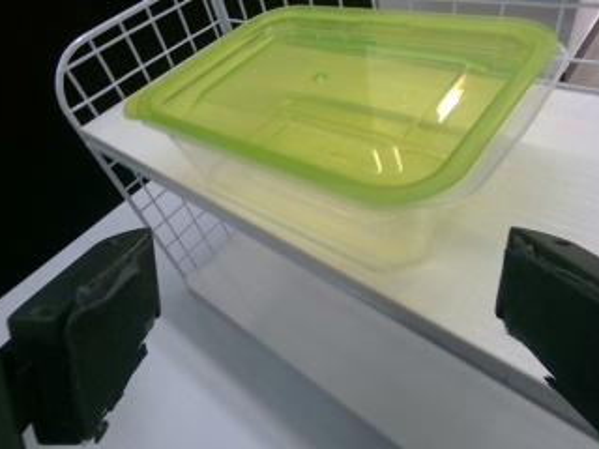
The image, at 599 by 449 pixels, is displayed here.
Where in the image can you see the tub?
[347,122]

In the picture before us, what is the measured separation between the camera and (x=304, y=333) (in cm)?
34.7

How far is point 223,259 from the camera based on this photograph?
1.393ft

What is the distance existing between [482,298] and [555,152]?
0.269 ft

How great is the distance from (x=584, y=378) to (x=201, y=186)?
0.177 metres

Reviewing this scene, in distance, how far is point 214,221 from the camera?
0.483 m

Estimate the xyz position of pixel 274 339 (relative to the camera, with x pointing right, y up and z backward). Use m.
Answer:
(-0.022, -0.099, -0.349)

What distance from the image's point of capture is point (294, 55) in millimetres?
204

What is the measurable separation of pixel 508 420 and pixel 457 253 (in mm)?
190

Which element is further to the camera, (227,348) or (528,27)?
(227,348)

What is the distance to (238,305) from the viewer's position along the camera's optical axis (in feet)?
1.251

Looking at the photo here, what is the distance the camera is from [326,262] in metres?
0.159

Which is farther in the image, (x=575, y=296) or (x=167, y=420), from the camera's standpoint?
(x=167, y=420)

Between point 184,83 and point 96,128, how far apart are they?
0.127m

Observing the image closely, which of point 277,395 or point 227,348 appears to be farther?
point 227,348

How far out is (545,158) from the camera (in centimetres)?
17.2

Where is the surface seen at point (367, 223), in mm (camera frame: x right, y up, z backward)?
(27, 0, -163)

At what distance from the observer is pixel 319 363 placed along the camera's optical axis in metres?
0.326
